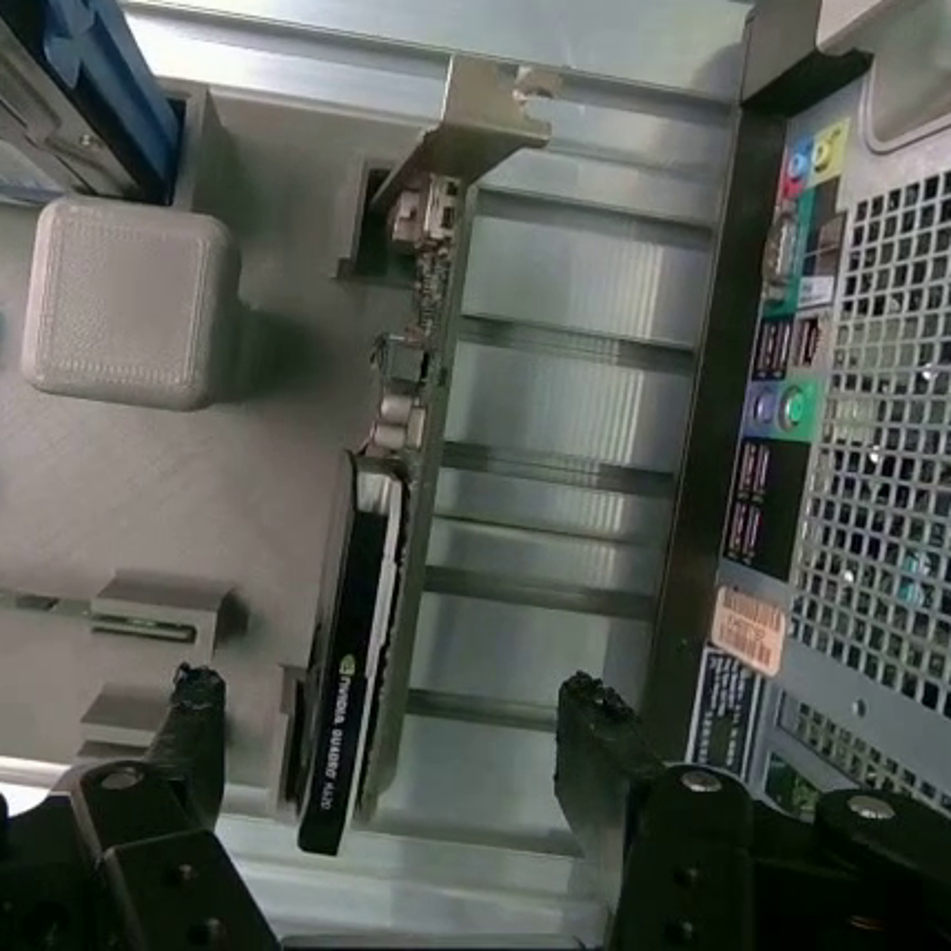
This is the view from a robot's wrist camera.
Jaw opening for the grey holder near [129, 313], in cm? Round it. 3 centimeters
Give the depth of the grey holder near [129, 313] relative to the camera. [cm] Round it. 13 centimeters
